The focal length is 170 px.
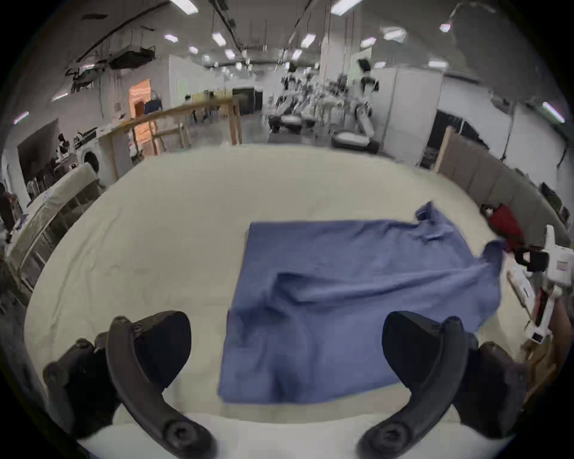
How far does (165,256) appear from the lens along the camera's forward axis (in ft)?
0.86

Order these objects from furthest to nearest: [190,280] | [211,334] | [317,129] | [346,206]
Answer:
[317,129] > [346,206] > [190,280] > [211,334]

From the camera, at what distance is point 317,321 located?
20.3 centimetres

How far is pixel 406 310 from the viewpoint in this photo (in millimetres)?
212

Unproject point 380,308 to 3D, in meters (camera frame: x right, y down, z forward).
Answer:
(0.141, 0.120, 0.216)

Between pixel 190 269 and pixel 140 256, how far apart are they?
13.0cm

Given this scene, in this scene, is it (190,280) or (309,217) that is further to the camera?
(309,217)

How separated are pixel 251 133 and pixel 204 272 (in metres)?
3.77

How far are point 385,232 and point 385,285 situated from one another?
0.14 meters

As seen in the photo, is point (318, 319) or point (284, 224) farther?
point (284, 224)

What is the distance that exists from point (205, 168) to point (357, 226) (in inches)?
22.01

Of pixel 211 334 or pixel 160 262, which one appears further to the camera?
pixel 160 262

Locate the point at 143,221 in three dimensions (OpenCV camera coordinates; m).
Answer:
(-0.359, -0.021, 0.327)

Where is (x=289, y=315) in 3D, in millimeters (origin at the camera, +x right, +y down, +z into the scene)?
(3, 113, 208)

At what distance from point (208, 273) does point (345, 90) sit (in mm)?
2367

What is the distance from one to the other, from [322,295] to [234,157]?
2.143ft

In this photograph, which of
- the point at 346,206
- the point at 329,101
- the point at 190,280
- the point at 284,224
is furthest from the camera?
the point at 329,101

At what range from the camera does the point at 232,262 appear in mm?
269

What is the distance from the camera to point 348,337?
0.615 ft

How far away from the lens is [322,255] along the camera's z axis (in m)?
0.29

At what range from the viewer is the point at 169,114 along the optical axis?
107.5 centimetres

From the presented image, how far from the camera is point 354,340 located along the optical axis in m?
0.18

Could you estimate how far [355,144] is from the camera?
80.07 inches
